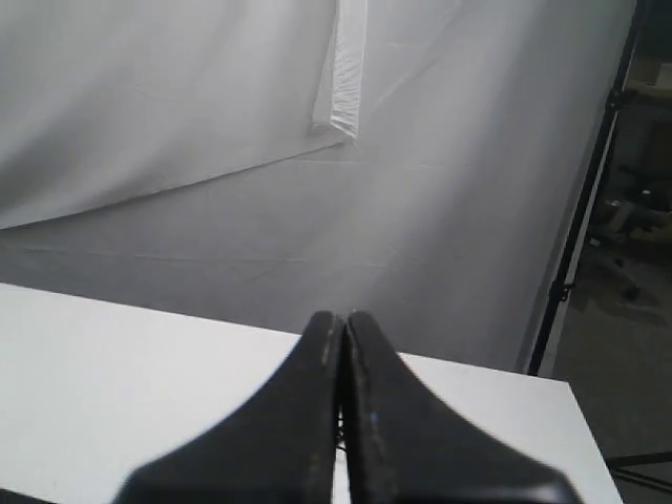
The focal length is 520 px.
Which of the spot at (113, 83) and the spot at (648, 273) is at the front, depth-wise?
1) the spot at (113, 83)
2) the spot at (648, 273)
=> 1)
Which of the spot at (363, 279) and the spot at (665, 184) is at the front, depth-wise?
1) the spot at (363, 279)
2) the spot at (665, 184)
=> 1)
Which of the spot at (216, 90) and the spot at (110, 370) is at the front, depth-wise?
1) the spot at (110, 370)
2) the spot at (216, 90)
=> 1)
